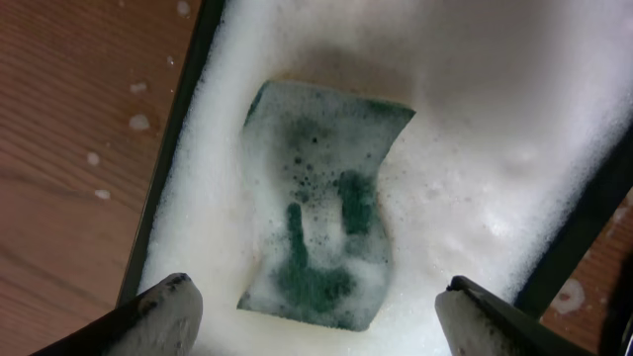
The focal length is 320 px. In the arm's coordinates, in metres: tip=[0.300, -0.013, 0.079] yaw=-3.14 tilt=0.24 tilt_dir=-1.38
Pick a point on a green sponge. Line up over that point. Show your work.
Green sponge: at (321, 207)
Where the gripper would land: (323, 216)
Error right in the image: about 0.000 m
Error up in the image: about 0.005 m
Image right, in the arm's axes = (cos(yaw), sin(yaw)) = (cos(-3.14), sin(-3.14)) = (-1.000, -0.002)
Image up, in the arm's axes = (-sin(yaw), cos(yaw)) = (0.002, -1.000)
Move = error right * image right + error up * image up = 0.000 * (-1.000, -0.002) + 0.005 * (0.002, -1.000) = (0.000, -0.005) m
New position = tip + move = (0.300, -0.013) + (0.000, -0.005) = (0.300, -0.018) m
Length of the move = sqrt(0.000^2 + (-0.005)^2) = 0.005 m
Lined up to begin with (within 0.02 m)? 0.005 < 0.02, so yes
